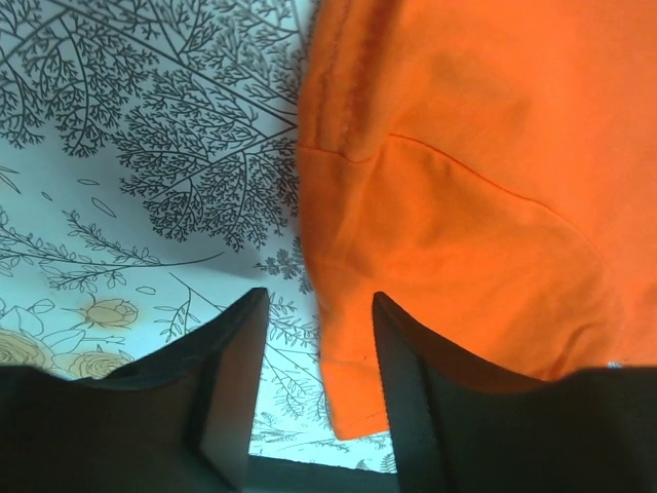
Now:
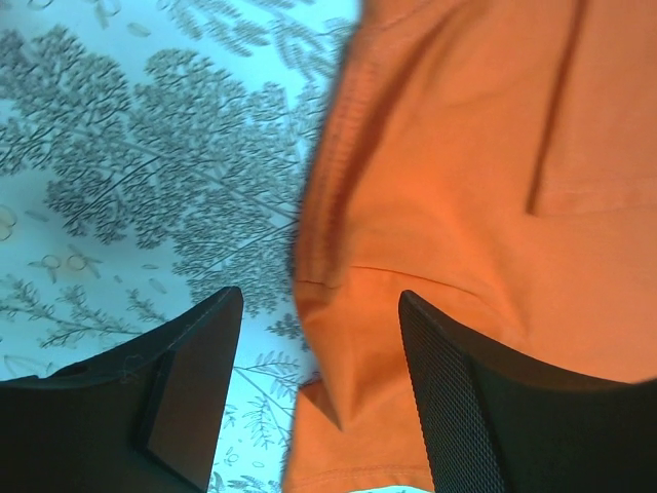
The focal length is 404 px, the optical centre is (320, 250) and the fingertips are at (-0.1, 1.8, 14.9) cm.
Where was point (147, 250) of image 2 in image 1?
[80, 158]
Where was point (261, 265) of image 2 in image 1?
[244, 187]
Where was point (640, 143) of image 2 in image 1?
out of view
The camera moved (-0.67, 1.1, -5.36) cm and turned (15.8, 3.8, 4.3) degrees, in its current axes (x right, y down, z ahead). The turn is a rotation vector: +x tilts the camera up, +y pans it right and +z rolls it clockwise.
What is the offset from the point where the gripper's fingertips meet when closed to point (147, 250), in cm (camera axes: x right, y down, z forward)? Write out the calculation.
Match in image 1: (80, 158)
Lens distortion: small
With the camera's turn undone = (80, 158) rotated by (-15.8, -3.8, -4.3) degrees = (45, 289)
Disparity in x = 45 - 147 = -102 px
Pixels from centre = 45 - 320 = -275 px
Depth = (focal length * move right - pixels from centre * move ahead) / disparity = (404 * (-0.67) - (-275) * (-5.36)) / (-102) = (-270.68 - 1474) / (-102) = -1744.68 / (-102) = 17.1 cm
Right of the camera = (x - centre x) * depth / focal length = (147 - 320) * 17.1 / 404 = -7.3 cm
Down from the camera = (y - centre y) * depth / focal length = (250 - 250) * 17.1 / 404 = 0.0 cm
From the fingertips = (right, down, depth) - fingertips = (-7.3, 0.0, 17.1) - (-0.1, 1.8, 14.9) = (-7.2, -1.8, 2.2) cm
Between the fingers? no
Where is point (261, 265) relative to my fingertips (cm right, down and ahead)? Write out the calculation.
Match in image 1: (244, 187)
Lens distortion: small
With the camera's turn undone = (244, 187) rotated by (-15.8, -3.8, -4.3) degrees = (216, 306)
Disparity in x = 216 - 261 = -45 px
Pixels from centre = 216 - 320 = -104 px
Depth = (focal length * move right - pixels from centre * move ahead) / disparity = (404 * (-0.67) - (-104) * (-5.36)) / (-45) = (-270.68 - 557.44) / (-45) = -828.12 / (-45) = 18.4 cm
Right of the camera = (x - centre x) * depth / focal length = (261 - 320) * 18.4 / 404 = -2.7 cm
Down from the camera = (y - centre y) * depth / focal length = (265 - 250) * 18.4 / 404 = 0.7 cm
From the fingertips = (right, down, depth) - fingertips = (-2.7, 0.7, 18.4) - (-0.1, 1.8, 14.9) = (-2.6, -1.1, 3.5) cm
Between the fingers? no
